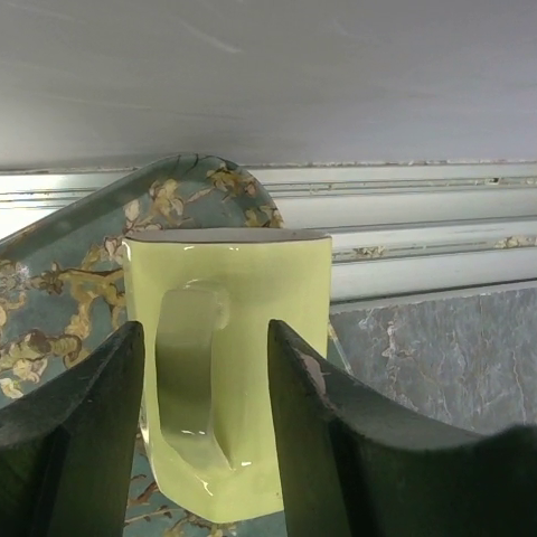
- TCP to the flowered tray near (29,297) along tool axis: 5 centimetres
- the flowered tray lateral side vs the fingertips: left
